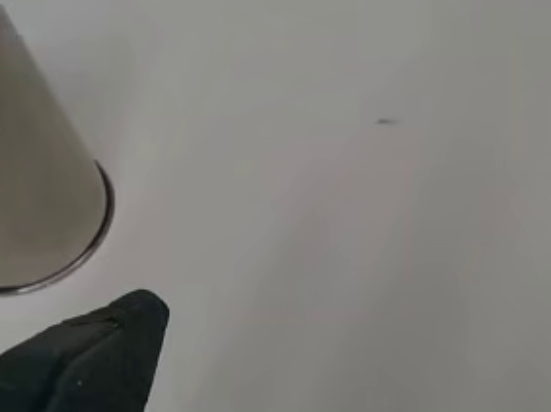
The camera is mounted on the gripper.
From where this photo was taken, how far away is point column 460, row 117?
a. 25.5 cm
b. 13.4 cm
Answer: a. 25.5 cm
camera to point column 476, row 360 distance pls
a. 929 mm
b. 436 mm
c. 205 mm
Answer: c. 205 mm
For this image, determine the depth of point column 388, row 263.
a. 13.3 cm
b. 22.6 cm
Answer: b. 22.6 cm
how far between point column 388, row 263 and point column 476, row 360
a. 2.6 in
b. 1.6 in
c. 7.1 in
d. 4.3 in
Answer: b. 1.6 in
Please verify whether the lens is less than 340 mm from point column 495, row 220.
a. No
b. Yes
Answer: b. Yes
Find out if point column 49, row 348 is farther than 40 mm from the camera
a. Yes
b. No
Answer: a. Yes
